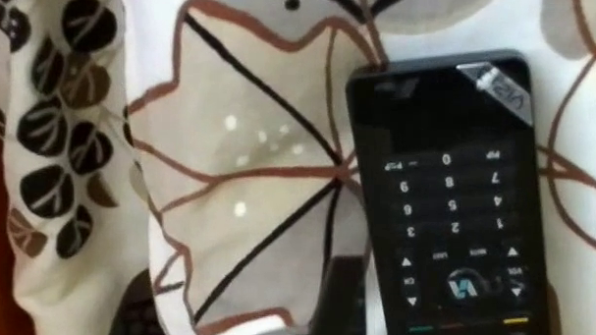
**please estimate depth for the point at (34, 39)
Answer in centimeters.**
About 22.4 cm.

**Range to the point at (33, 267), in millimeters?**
About 275 mm from the camera.

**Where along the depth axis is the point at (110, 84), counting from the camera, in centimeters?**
Roughly 25.7 cm.

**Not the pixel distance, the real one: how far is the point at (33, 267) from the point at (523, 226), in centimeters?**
My estimate is 17.4 cm.

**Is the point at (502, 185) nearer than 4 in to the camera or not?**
no

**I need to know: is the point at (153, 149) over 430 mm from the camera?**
no

